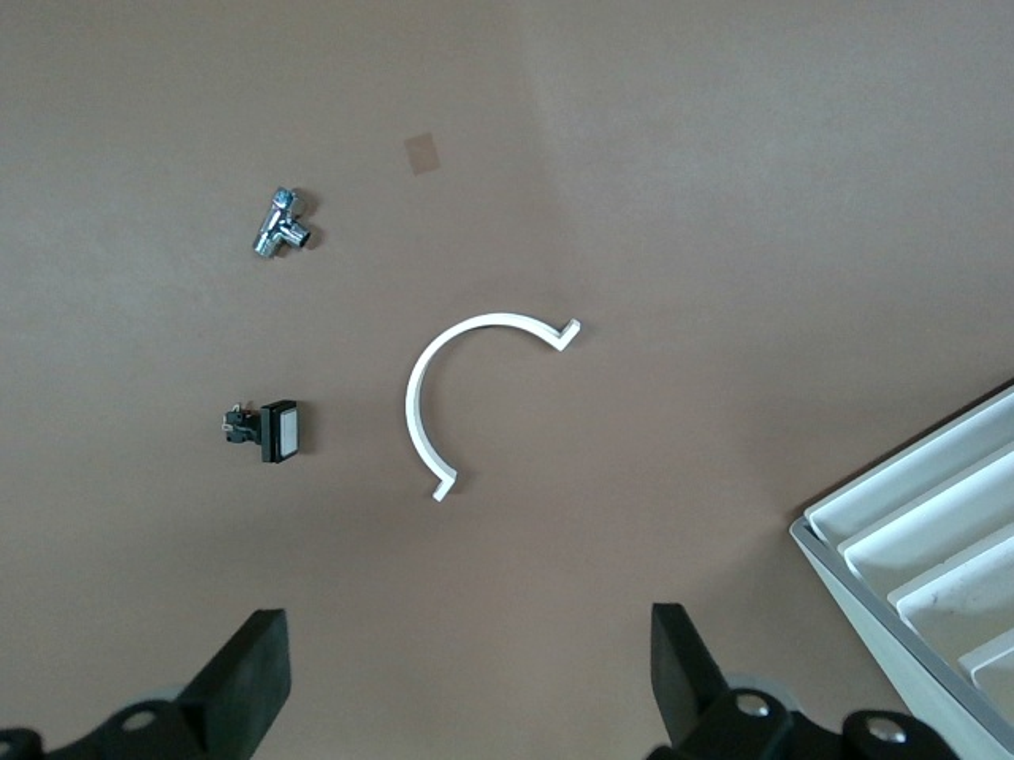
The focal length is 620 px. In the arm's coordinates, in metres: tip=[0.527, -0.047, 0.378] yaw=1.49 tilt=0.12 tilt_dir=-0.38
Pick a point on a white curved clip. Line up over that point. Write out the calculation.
White curved clip: pixel (558, 339)
Spot straight below the gripper: (515, 369)
Error right in the image: about 0.037 m
Error up in the image: about 0.028 m
Image right, in the arm's axes = (cos(yaw), sin(yaw)) = (cos(1.49), sin(1.49)) = (0.081, 0.997)
Image up, in the arm's axes = (-sin(yaw), cos(yaw)) = (-0.997, 0.081)
Move = error right * image right + error up * image up = 0.037 * (0.081, 0.997) + 0.028 * (-0.997, 0.081) = (-0.025, 0.039) m
Target = tip + move = (0.527, -0.047) + (-0.025, 0.039) = (0.502, -0.008) m
Distance to move = sqrt((-0.025)^2 + 0.039^2) = 0.046 m
Lined up already (within 0.02 m)? 0.046 >= 0.02, so no
